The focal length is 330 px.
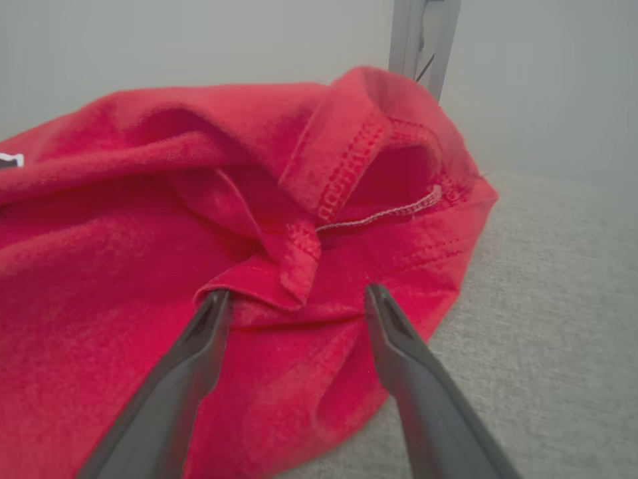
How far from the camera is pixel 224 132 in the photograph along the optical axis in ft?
0.305

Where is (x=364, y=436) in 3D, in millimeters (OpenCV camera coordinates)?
(14, 59, 95)

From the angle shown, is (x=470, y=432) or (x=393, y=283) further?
(x=393, y=283)

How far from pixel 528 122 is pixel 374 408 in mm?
476

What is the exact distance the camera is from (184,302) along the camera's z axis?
11.3 cm

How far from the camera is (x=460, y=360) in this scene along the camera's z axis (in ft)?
0.371

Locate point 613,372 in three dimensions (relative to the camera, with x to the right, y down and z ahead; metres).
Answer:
(0.098, 0.044, 0.110)

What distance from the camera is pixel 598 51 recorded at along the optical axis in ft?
1.245

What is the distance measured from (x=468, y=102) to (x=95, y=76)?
60.5cm

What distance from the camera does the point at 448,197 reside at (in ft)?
0.437

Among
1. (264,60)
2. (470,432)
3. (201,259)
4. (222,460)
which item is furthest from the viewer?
(264,60)

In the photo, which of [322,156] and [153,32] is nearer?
[322,156]

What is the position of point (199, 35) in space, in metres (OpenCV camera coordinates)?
(-0.172, -0.291, 0.475)

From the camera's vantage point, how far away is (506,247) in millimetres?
158

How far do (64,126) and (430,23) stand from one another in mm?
433

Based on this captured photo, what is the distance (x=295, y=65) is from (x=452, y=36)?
200mm

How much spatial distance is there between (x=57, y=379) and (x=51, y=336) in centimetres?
1.4

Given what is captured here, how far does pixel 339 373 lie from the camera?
10.5cm

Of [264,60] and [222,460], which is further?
[264,60]

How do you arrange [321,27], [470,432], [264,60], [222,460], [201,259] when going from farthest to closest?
[264,60] → [321,27] → [201,259] → [222,460] → [470,432]

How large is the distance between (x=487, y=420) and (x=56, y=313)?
137 millimetres

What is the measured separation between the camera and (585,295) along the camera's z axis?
5.35 inches

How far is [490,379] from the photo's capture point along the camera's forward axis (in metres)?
0.108
